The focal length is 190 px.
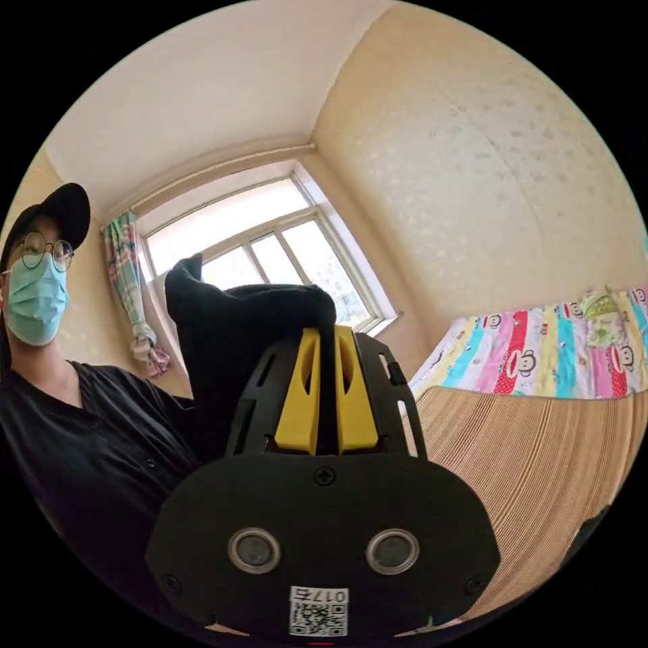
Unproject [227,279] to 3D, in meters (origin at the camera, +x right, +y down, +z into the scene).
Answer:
(-0.898, -0.476, 1.567)

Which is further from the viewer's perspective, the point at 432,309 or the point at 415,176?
the point at 432,309

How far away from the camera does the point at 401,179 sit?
120.4 centimetres

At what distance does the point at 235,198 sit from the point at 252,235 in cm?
54.7

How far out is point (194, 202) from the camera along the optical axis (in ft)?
4.436

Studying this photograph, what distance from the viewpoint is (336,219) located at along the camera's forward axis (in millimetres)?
1772

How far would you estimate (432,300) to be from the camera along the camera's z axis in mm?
1674

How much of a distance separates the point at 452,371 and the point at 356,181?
76.79 inches

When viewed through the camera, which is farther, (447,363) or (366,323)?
(366,323)

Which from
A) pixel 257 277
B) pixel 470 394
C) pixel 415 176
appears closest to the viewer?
pixel 470 394

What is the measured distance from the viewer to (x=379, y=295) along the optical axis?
1.883 metres

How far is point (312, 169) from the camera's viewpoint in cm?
166.5

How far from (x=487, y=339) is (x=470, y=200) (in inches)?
38.44

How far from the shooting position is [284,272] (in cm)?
175.7

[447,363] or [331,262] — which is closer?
[447,363]

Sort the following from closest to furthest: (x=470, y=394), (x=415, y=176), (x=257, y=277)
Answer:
(x=470, y=394), (x=415, y=176), (x=257, y=277)

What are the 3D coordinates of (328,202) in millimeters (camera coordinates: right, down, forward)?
(42, -1351, 1705)

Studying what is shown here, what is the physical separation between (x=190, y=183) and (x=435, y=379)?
2.573m

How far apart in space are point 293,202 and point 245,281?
1.087m

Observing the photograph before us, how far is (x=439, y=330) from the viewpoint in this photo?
176.2 cm

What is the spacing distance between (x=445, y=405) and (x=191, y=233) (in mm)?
2471

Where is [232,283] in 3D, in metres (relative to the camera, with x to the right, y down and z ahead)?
(-0.844, -0.443, 1.578)

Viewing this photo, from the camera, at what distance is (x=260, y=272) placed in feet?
5.390
